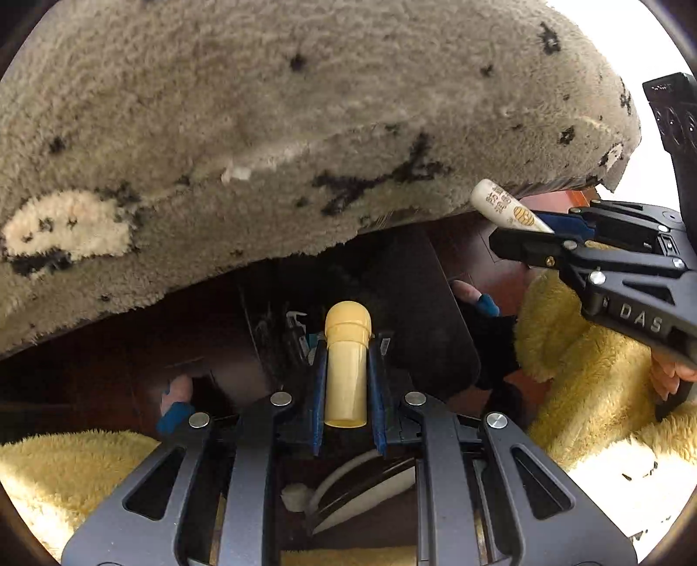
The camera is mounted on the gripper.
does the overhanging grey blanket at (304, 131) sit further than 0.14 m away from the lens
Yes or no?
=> No
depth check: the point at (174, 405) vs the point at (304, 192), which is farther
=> point at (174, 405)
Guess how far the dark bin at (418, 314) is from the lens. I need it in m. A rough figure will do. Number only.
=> 0.30
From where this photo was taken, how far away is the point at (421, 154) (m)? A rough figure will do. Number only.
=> 0.14
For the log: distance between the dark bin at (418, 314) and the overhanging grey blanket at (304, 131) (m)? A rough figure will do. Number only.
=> 0.24
